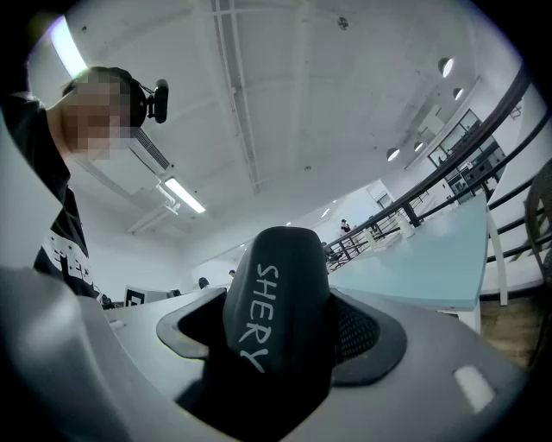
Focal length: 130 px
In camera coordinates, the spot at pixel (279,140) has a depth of 9 feet.
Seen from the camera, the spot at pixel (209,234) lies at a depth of 12 feet.
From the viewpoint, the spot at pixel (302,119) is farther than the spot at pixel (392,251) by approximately 6 feet.
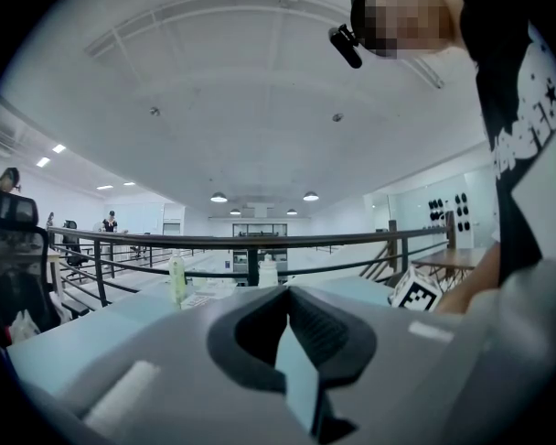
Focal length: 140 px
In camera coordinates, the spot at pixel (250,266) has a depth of 3 feet.
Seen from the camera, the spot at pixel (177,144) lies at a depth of 9 feet.
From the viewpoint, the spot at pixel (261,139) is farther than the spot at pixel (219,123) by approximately 2 feet.
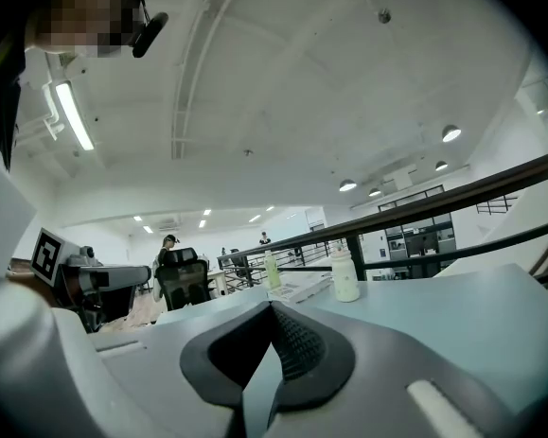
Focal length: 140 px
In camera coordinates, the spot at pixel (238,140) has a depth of 10 feet.
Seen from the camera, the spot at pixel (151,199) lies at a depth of 8 feet.
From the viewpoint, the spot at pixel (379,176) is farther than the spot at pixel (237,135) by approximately 8 feet.
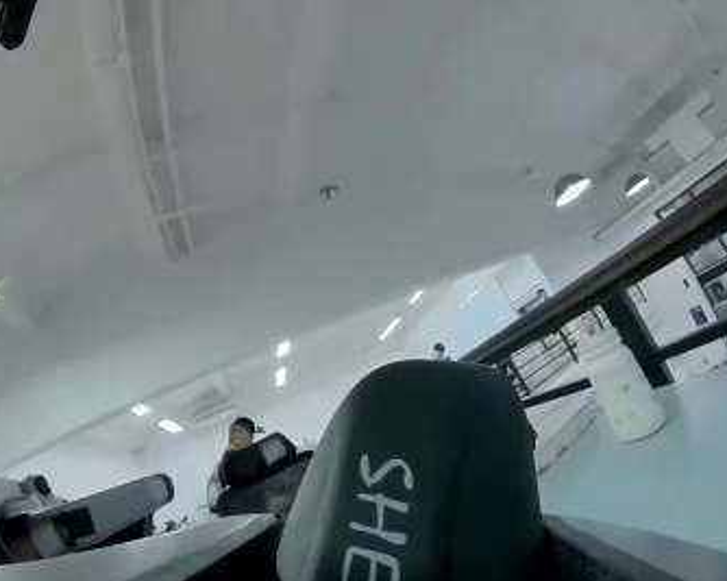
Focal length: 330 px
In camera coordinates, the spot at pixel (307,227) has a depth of 12 feet.
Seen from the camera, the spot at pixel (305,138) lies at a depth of 10 feet.
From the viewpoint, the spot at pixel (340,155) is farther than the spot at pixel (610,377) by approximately 10 feet.
